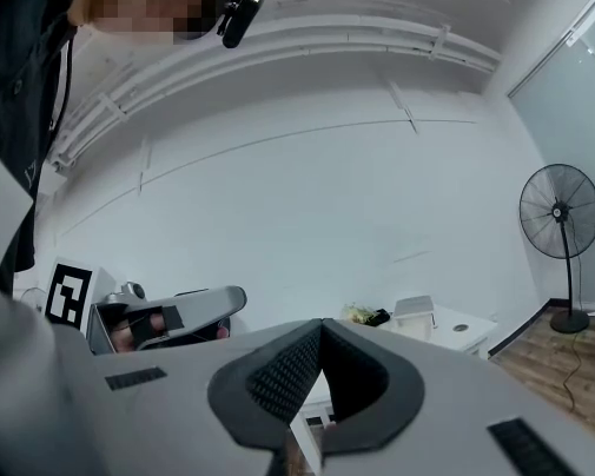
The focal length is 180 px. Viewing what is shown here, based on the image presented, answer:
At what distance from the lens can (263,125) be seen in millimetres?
1304

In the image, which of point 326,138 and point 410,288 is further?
point 326,138

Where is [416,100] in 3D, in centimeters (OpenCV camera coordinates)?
(108.7, -131.0, 118.3)

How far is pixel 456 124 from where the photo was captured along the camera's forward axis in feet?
3.618

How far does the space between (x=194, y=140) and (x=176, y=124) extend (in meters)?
0.425

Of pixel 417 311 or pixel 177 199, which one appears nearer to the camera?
pixel 417 311

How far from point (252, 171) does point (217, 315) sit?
1.256m

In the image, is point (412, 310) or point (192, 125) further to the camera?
point (192, 125)

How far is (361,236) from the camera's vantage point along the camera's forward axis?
1100mm

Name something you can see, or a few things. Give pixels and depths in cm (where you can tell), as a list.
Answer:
- box [415, 311]: 70.7 cm
- standing fan [559, 215]

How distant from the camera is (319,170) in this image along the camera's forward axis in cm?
119.0

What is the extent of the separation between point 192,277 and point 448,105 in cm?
277.2

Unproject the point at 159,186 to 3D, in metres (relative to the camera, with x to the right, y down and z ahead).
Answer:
(-1.219, -0.432, 1.353)

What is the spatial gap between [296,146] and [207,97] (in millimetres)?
1210

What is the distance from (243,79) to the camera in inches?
56.44

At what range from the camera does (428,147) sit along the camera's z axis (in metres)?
1.113

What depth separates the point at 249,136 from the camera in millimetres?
1304

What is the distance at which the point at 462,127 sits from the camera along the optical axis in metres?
1.091
